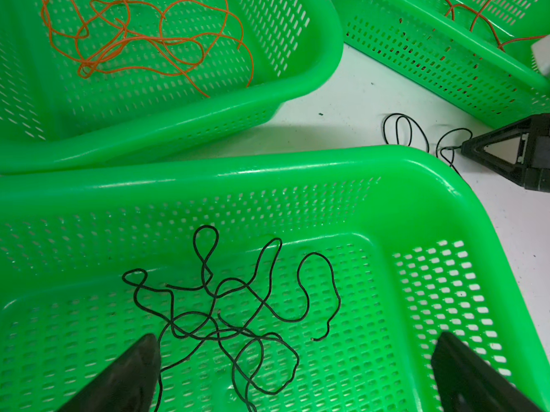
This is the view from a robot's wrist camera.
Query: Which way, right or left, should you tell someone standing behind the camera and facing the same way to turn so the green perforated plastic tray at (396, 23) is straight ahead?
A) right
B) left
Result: A) right
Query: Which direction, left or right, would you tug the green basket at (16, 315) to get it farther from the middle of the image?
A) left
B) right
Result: A) left
